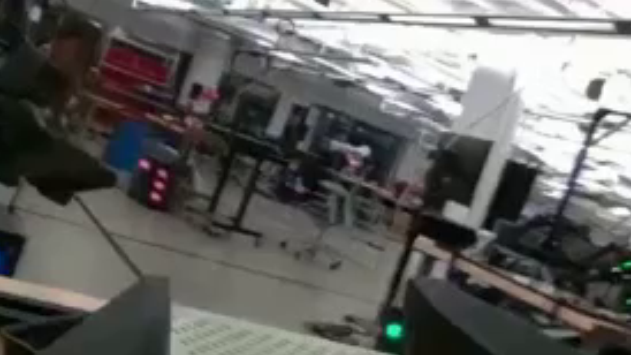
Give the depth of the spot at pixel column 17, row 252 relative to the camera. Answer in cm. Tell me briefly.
Estimated at 256 cm.
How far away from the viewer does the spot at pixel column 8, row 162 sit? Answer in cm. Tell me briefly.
Its depth is about 56 cm.
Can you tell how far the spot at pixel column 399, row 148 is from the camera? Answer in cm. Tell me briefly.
About 569 cm from the camera.
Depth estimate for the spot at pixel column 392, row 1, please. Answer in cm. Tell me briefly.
Looks like 556 cm.
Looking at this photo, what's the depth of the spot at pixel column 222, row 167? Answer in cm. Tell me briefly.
Maybe 555 cm.
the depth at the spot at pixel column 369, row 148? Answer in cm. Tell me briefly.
It's 566 cm away.
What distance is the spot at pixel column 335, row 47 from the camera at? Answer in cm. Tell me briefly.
Maybe 560 cm.
